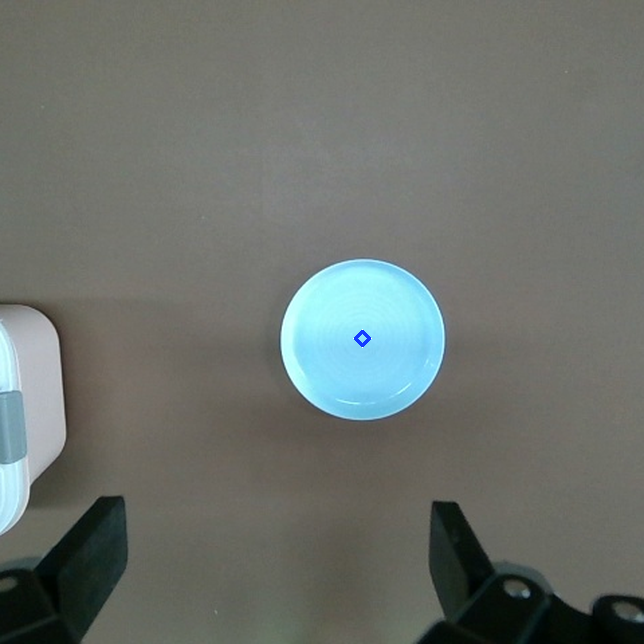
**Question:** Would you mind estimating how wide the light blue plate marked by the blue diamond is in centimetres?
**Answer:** 18.6 cm

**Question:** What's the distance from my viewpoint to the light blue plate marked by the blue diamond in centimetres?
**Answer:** 60.0 cm

